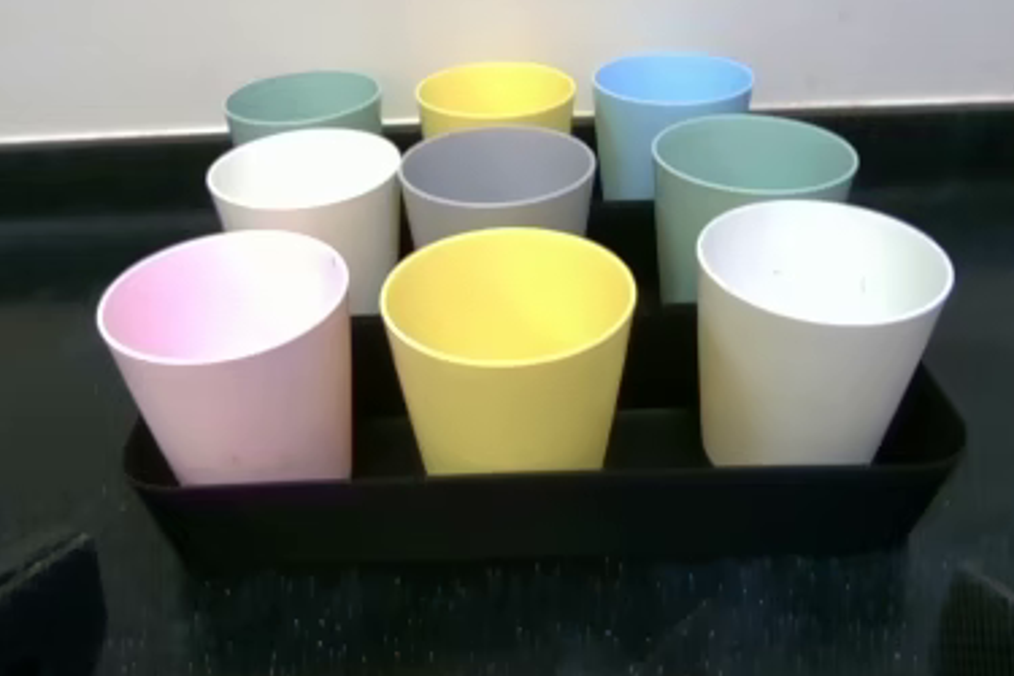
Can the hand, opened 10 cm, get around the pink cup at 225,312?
yes

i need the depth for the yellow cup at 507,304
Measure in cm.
Maybe 29.2 cm.

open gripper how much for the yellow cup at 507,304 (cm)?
I'd say 6.5 cm.

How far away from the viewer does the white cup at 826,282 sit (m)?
It's roughly 0.288 m from the lens.

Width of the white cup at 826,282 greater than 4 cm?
yes

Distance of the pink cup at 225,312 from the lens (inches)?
The pink cup at 225,312 sits about 11.4 in away.

